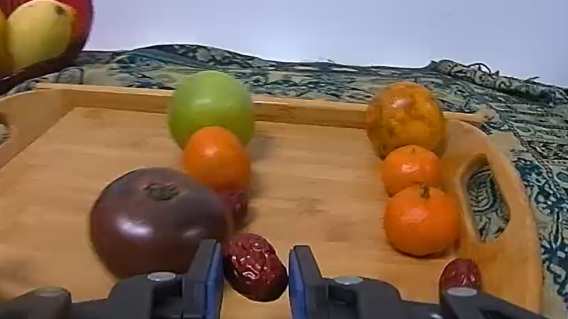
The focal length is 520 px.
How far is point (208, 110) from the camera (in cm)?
32.6
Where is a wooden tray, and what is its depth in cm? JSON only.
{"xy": [318, 191], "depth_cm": 31.9}
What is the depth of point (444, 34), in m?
0.71
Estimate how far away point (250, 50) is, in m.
0.77
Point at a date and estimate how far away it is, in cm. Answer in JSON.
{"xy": [252, 267], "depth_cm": 13.6}
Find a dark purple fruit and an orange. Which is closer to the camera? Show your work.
Dark purple fruit: pixel (148, 223), depth ≈ 21.7 cm
Orange: pixel (423, 217), depth ≈ 25.0 cm
Comparison: 21.7 < 25.0
Closer to the camera: dark purple fruit
